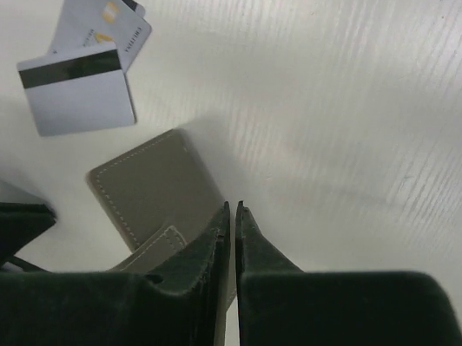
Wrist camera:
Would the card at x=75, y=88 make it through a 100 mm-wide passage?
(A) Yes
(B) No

A

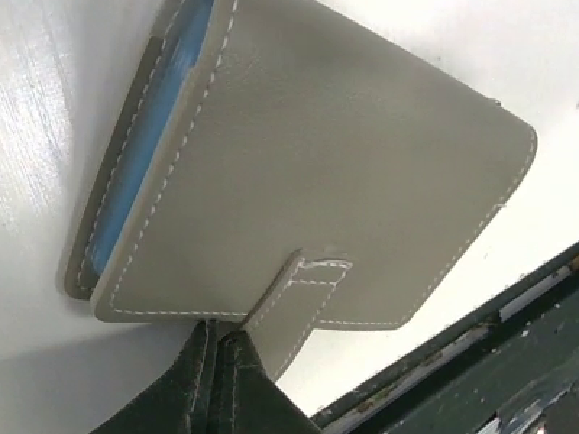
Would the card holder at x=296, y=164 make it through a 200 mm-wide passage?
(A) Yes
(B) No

A

